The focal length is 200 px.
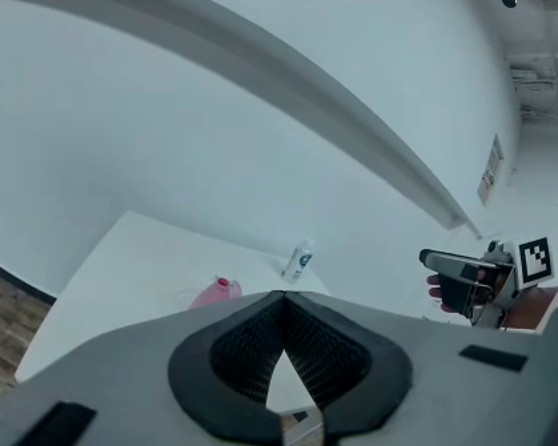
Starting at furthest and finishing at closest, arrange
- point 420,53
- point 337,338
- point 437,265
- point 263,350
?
point 420,53
point 437,265
point 263,350
point 337,338

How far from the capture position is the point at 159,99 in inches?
22.16

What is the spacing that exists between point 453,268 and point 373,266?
1.138 meters

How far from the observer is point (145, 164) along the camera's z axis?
2.099ft

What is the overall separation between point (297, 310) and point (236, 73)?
31.08 inches

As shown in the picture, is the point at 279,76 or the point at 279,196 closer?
the point at 279,76

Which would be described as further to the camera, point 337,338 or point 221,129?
point 221,129

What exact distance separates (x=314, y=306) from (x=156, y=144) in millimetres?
769

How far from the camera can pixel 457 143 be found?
0.917 m

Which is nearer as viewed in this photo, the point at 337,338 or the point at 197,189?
the point at 337,338

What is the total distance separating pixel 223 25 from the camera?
48.1 cm

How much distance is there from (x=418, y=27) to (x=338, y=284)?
4.848 ft

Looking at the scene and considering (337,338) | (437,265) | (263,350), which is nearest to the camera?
(337,338)

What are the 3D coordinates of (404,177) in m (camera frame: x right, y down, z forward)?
(0.743, -0.252, 1.048)

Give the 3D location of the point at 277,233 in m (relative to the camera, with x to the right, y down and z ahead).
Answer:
(-0.006, 0.050, 0.923)

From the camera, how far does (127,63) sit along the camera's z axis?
0.471m

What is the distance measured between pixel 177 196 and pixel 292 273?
1.716ft

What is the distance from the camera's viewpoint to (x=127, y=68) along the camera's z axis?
0.480 metres

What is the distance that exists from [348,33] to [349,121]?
37.7 centimetres

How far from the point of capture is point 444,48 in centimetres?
63.9

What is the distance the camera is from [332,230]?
40.09 inches

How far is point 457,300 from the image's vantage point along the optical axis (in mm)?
231

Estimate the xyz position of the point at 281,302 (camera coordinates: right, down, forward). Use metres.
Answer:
(0.001, 0.044, 0.108)
